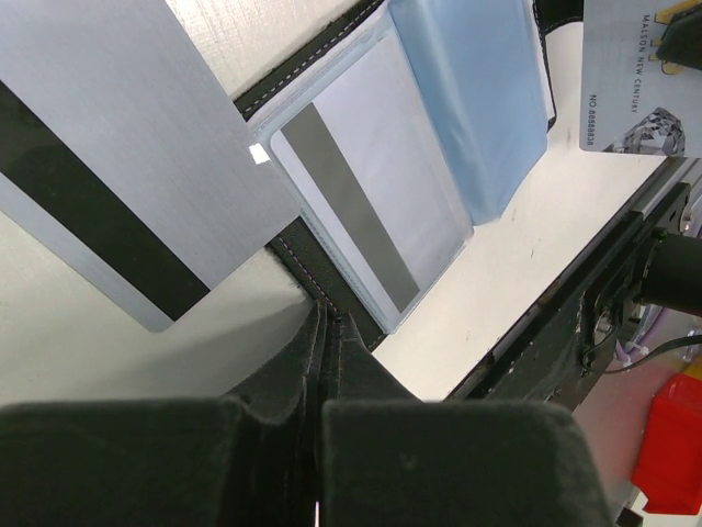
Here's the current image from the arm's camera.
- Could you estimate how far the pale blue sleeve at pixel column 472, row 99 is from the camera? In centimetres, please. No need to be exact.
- 16 cm
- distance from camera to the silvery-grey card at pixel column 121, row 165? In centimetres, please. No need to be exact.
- 10 cm
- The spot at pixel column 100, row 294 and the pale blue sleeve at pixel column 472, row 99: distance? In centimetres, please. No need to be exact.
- 14 cm
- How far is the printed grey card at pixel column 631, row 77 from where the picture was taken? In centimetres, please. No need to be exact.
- 17 cm
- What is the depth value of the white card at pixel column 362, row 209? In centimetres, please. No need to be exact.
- 14 cm
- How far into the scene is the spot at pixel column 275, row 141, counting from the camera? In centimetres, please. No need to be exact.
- 12 cm
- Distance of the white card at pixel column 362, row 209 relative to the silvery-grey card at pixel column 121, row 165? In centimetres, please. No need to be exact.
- 7 cm
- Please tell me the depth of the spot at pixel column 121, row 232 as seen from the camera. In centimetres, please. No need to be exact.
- 10 cm
